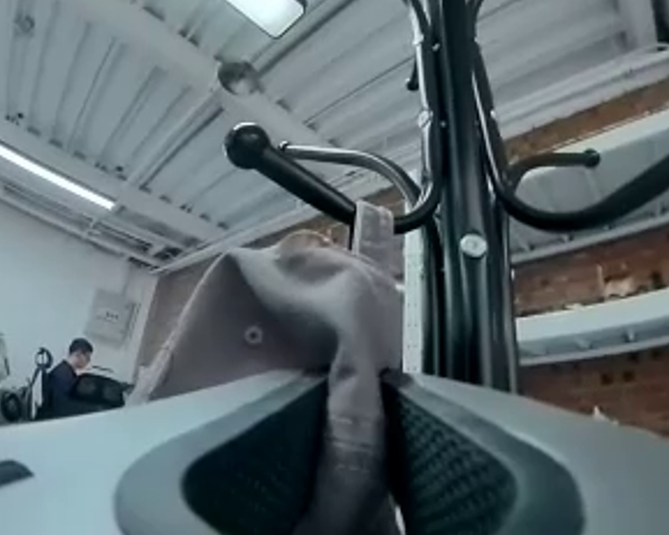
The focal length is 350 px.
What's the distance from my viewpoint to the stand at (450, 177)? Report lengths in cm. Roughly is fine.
18
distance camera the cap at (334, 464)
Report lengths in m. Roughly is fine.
0.10
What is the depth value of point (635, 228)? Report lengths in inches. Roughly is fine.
41
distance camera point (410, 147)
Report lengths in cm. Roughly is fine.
200
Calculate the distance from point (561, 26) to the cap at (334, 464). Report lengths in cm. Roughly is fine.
204
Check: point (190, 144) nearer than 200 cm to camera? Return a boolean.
False
